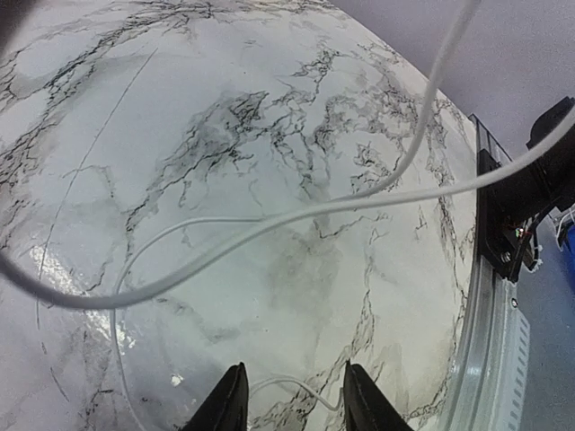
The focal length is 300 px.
Estimate the distance from the camera to the surface at <340, 190>.
(A) 97 mm
(B) 50 mm
(C) 361 mm
(D) 187 mm
(D)
how far is it the surface at <309, 185> to the surface at <452, 233>
(A) 227 mm
(B) 135 mm
(B)
what is distance of the surface at <355, 87> to the camera
(A) 262 mm
(B) 418 mm
(A)
Find the difference in distance from the camera, the surface at <309, 185> versus the surface at <309, 389>.
(A) 55 mm
(B) 26 mm
(C) 114 mm
(A)
